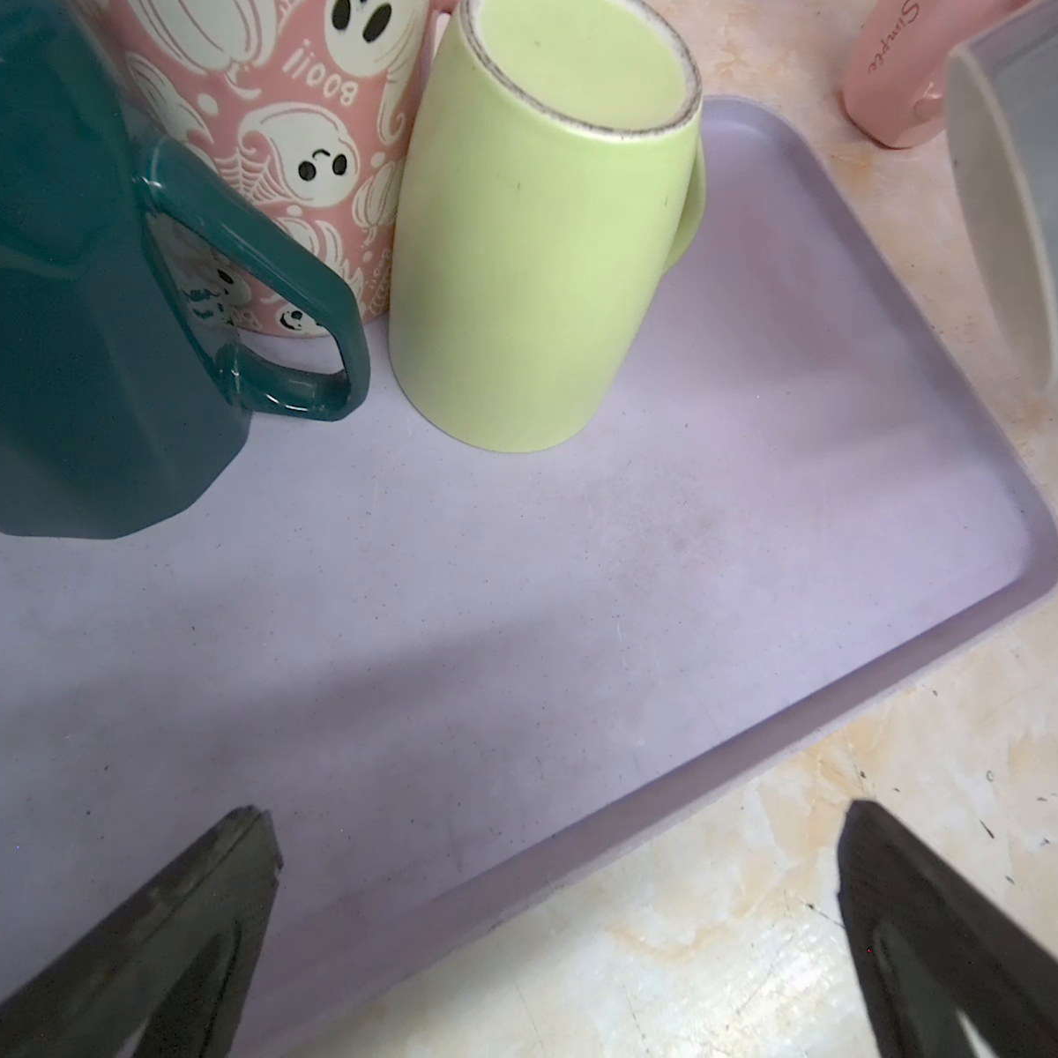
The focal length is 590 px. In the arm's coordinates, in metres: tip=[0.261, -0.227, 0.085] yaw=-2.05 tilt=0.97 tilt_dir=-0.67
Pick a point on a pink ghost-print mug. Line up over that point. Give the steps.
Pink ghost-print mug: at (286, 85)
Spot straight below the gripper: (478, 837)
Error right in the picture ≈ -0.065 m
Error up in the picture ≈ 0.139 m
Picture right, in the arm's axes = (cos(yaw), sin(yaw)) = (cos(-2.05), sin(-2.05)) = (-0.461, -0.887)
Picture up, in the arm's axes = (-sin(yaw), cos(yaw)) = (0.887, -0.461)
Move = error right · picture right + error up · picture up = -0.065 · (-0.461, -0.887) + 0.139 · (0.887, -0.461) = (0.153, -0.006) m
Target = tip + move = (0.261, -0.227) + (0.153, -0.006) = (0.414, -0.233) m
Distance to move = √(0.153² + (-0.006)²) = 0.153 m
Already lined up (within 0.02 m)? 0.153 ≥ 0.02, so no
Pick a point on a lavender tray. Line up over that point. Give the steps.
Lavender tray: at (467, 655)
Spot straight below the gripper: (478, 837)
Error right in the picture ≈ -0.007 m
Error up in the picture ≈ 0.045 m
Picture right, in the arm's axes = (cos(yaw), sin(yaw)) = (cos(-2.05), sin(-2.05)) = (-0.461, -0.887)
Picture up, in the arm's axes = (-sin(yaw), cos(yaw)) = (0.887, -0.461)
Move = error right · picture right + error up · picture up = -0.007 · (-0.461, -0.887) + 0.045 · (0.887, -0.461) = (0.043, -0.015) m
Target = tip + move = (0.261, -0.227) + (0.043, -0.015) = (0.304, -0.242) m
Distance to move = √(0.043² + (-0.015)²) = 0.046 m
Already lined up (within 0.02 m)? 0.046 ≥ 0.02, so no
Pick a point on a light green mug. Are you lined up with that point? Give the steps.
Light green mug: at (555, 163)
Spot straight below the gripper: (478, 837)
Error right in the picture ≈ -0.007 m (as if seen from straight overhead; perspective puts the point's pixel right of the landing spot)
Error up in the picture ≈ 0.119 m
Picture right, in the arm's axes = (cos(yaw), sin(yaw)) = (cos(-2.05), sin(-2.05)) = (-0.461, -0.887)
Picture up, in the arm's axes = (-sin(yaw), cos(yaw)) = (0.887, -0.461)
Move = error right · picture right + error up · picture up = -0.007 · (-0.461, -0.887) + 0.119 · (0.887, -0.461) = (0.109, -0.049) m
Target = tip + move = (0.261, -0.227) + (0.109, -0.049) = (0.370, -0.276) m
Distance to move = √(0.109² + (-0.049)²) = 0.120 m
Lined up (within 0.02 m)? 0.120 ≥ 0.02, so no
